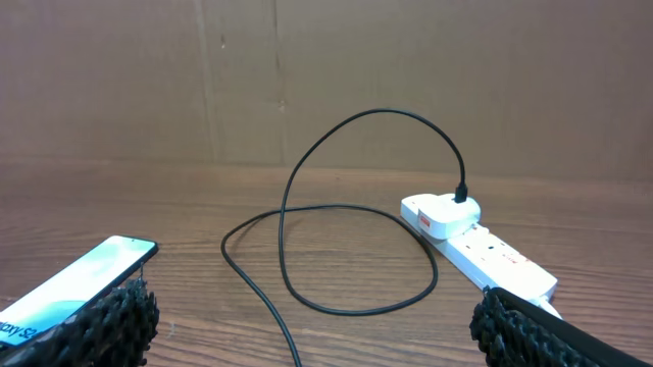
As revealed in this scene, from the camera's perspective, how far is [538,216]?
470mm

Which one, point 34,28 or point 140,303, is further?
point 34,28

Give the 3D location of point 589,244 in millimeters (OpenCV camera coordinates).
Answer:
(334, 78, 412)

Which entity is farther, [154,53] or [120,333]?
[154,53]

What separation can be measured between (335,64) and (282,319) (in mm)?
429

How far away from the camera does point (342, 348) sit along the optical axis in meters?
0.288

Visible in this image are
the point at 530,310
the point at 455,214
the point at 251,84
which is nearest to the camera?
the point at 530,310

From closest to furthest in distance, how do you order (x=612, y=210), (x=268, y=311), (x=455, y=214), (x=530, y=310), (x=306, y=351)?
1. (x=530, y=310)
2. (x=306, y=351)
3. (x=268, y=311)
4. (x=455, y=214)
5. (x=612, y=210)

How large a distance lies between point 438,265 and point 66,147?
31.05 inches

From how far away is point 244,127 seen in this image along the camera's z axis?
2.096ft

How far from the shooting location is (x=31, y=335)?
295 mm

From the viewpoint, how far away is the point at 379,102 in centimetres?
58.3

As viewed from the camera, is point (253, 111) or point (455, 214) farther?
point (253, 111)

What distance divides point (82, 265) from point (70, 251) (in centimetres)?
5.9

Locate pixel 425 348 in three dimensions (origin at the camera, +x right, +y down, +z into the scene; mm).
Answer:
(89, 144, 285)

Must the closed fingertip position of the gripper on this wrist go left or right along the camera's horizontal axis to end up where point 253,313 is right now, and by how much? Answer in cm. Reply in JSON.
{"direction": "left", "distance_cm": 6.8}

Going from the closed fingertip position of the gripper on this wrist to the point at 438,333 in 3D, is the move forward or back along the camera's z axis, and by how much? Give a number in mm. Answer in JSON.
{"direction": "forward", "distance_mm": 204}

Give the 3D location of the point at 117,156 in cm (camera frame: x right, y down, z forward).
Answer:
(-44.2, -5.5, 70.6)

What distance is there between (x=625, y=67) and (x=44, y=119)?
1.077 m

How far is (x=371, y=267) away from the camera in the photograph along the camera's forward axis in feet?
1.248

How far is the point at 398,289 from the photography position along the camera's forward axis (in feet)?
1.147

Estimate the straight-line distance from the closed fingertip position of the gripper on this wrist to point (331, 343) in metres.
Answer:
0.225

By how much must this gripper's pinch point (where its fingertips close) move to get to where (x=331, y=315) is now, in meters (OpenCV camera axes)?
(0.007, 0.095, 0.226)

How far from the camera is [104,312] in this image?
0.074 m

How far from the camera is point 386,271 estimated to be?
1.229ft

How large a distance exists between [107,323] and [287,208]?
0.426 metres

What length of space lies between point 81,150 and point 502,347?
2.813 feet
